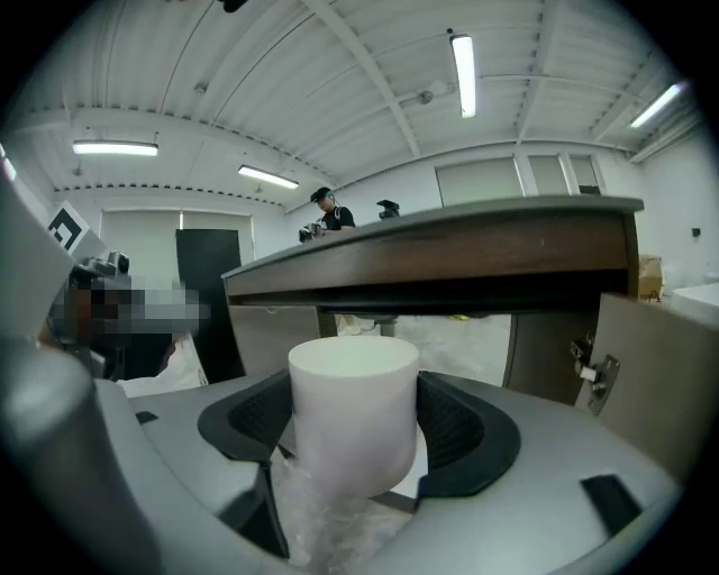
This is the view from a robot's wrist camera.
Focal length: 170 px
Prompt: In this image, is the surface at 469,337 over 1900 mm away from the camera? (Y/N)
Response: N

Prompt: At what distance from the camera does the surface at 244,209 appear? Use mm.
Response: 3559 mm

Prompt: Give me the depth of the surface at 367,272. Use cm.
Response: 18 cm

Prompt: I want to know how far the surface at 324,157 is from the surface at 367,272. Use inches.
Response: 137 in

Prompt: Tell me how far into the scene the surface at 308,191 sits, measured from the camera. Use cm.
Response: 391 cm

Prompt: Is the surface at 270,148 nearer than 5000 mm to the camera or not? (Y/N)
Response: Y

